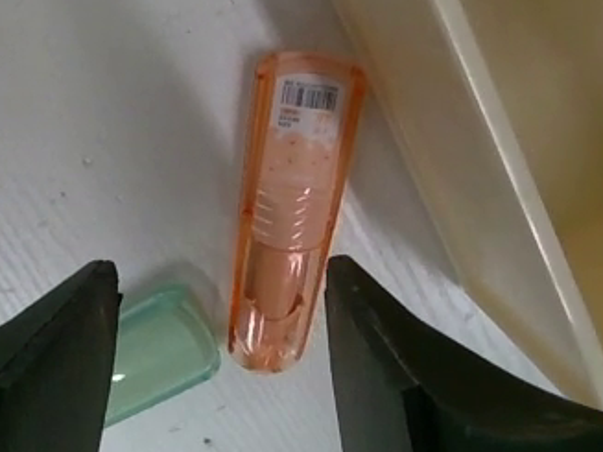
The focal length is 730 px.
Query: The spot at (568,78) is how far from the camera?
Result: 19.5 centimetres
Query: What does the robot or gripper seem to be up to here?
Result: It seems to be lining up to pick up a small plastic case, perhaps to put it in the bin alongside.
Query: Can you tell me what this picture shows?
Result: A gripper's two black fingers hang over a pale surface holding a translucent orange case with a barcode label, a pale green translucent object and the side of a cream-coloured box or bin.
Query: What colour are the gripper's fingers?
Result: Black
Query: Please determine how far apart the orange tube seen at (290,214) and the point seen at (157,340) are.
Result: 4.6 centimetres
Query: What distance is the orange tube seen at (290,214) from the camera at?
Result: 18.4 centimetres
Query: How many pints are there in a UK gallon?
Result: Eight pints
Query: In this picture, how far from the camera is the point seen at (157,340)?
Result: 18.4 centimetres
